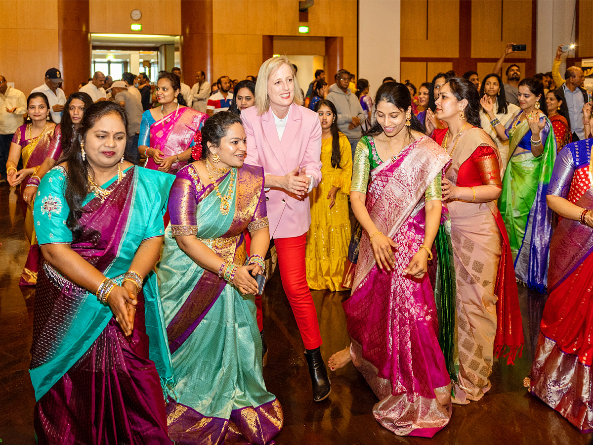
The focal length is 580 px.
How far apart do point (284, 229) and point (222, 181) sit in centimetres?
46

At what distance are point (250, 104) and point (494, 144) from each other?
1940mm

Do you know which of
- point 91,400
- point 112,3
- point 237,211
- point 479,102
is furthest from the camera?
point 112,3

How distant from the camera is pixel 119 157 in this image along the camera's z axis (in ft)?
6.92

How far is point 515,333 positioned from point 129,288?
6.48ft

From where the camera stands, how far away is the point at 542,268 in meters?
4.43

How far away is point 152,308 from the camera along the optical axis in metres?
2.27

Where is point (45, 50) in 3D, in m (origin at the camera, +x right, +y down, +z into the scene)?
(-5.30, -3.63, 12.33)

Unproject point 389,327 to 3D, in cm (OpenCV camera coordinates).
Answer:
(42, 47, 263)

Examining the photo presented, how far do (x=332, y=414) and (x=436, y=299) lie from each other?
71cm

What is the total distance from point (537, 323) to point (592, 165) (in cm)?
152

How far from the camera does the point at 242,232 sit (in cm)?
258

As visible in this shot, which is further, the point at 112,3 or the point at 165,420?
the point at 112,3

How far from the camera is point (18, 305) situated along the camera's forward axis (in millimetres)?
4156

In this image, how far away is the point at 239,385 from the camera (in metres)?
2.45

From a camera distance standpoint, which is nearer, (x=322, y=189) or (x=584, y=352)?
(x=584, y=352)

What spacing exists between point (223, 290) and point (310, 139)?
2.88 feet

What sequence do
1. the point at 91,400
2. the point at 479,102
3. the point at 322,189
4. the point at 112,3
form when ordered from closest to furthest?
the point at 91,400, the point at 479,102, the point at 322,189, the point at 112,3

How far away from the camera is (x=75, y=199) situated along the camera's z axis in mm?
1995

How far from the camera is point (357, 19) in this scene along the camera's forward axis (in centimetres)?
1330

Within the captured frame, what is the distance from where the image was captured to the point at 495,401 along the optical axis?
277 centimetres

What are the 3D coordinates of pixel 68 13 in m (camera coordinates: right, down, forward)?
(-4.77, -4.38, 12.27)

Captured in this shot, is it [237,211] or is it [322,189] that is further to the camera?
[322,189]
